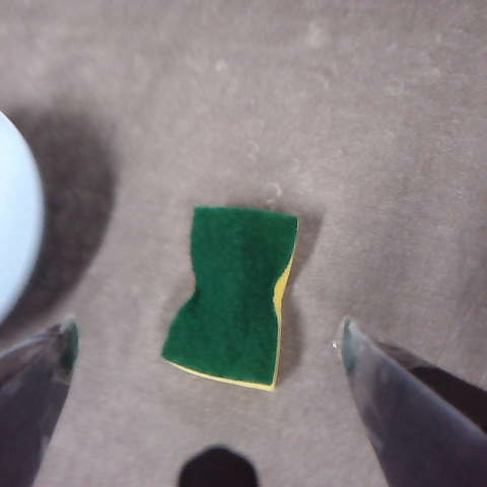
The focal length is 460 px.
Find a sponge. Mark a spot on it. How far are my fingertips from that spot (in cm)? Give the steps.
Where the fingertips would meet: at (210, 330), depth ~ 13.4 cm
Sponge: at (226, 330), depth ~ 25.7 cm
Forward = object depth - fingertip depth = 25.7 - 13.4 = 12.3 cm
Right of the fingertips ~ 0.9 cm
Down from the fingertips ~ 2.4 cm
Distance = sqrt(forward**2 + right**2 + down**2) = sqrt(12.3**2 + 0.9**2 + 2.4**2) = 12.6 cm
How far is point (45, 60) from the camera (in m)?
0.42
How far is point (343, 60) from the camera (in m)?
0.34
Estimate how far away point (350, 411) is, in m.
0.26
